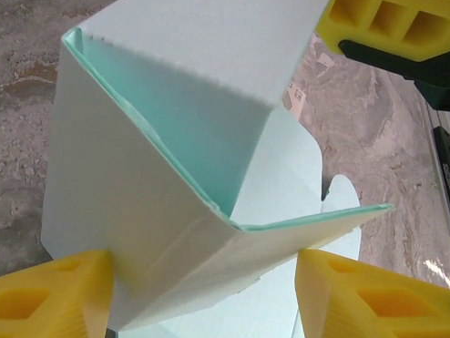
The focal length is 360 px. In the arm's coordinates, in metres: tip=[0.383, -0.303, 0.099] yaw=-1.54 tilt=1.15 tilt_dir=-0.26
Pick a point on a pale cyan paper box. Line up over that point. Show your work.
Pale cyan paper box: at (175, 137)
Going straight down, the gripper lands at: (204, 269)
Offset right in the image ~ -0.028 m
Offset up in the image ~ 0.011 m
Image right, in the arm's axes = (cos(yaw), sin(yaw)) = (cos(-1.54), sin(-1.54)) = (0.031, -1.000)
Image up, in the arm's axes = (-sin(yaw), cos(yaw)) = (1.000, 0.031)
Move = offset right * image right + offset up * image up = -0.028 * (0.031, -1.000) + 0.011 * (1.000, 0.031) = (0.010, 0.028) m
Goal = tip + move = (0.383, -0.303) + (0.010, 0.028) = (0.393, -0.275) m
Distance to move = sqrt(0.010**2 + 0.028**2) = 0.030 m
Lined up already (within 0.02 m)? 0.030 >= 0.02, so no
